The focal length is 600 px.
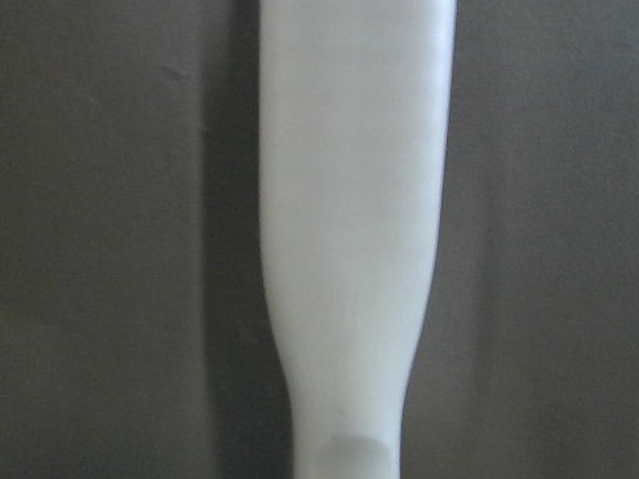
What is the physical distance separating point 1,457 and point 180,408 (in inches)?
2.73

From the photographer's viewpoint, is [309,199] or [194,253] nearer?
[309,199]

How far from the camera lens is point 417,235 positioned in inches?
5.96

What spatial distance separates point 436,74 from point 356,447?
9.5 centimetres

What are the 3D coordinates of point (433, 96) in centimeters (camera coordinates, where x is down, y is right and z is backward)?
(-3.6, 2.9, -15.1)

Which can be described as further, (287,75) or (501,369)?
(501,369)

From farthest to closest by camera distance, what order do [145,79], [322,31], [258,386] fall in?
[258,386] > [145,79] > [322,31]

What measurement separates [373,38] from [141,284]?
0.394 feet

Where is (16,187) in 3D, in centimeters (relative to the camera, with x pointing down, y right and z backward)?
(-1.8, -10.5, -20.1)

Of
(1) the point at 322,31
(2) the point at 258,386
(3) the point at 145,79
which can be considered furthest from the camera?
(2) the point at 258,386

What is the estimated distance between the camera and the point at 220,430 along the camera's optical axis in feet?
0.72

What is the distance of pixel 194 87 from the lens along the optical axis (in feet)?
0.65

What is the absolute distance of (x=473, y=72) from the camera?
7.93 inches

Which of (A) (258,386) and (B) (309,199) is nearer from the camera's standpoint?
(B) (309,199)

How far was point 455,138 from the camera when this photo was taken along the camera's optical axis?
0.673 feet

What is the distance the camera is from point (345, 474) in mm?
149

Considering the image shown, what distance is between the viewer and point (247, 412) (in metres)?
0.22

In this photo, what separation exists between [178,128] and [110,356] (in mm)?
86

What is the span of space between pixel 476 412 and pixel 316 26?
5.97 inches

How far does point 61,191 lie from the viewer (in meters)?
0.20

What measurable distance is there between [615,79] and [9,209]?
212 mm

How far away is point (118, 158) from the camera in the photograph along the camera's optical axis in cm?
20.1

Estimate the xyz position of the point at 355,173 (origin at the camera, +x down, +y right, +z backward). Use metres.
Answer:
(-0.016, 0.009, -0.144)
